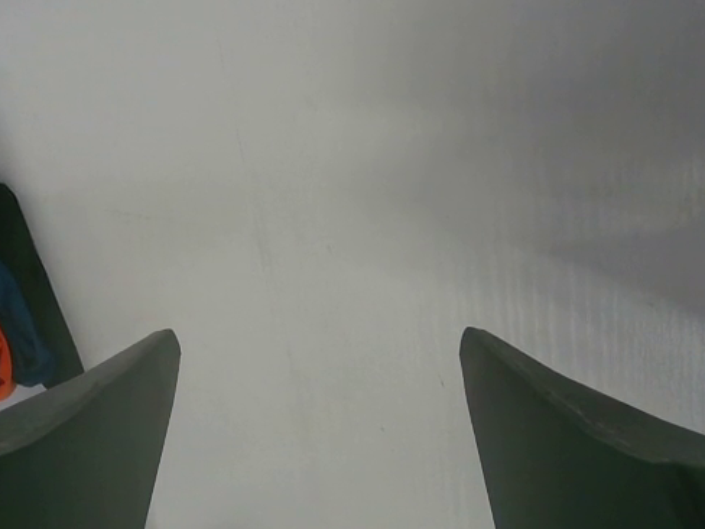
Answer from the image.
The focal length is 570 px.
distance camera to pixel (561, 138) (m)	0.156
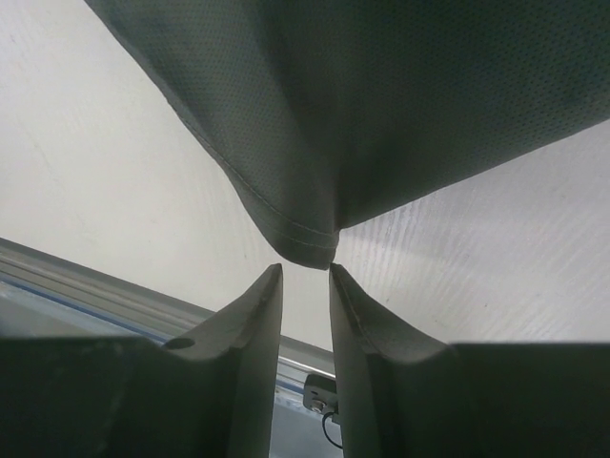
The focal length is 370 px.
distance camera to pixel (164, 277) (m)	0.266
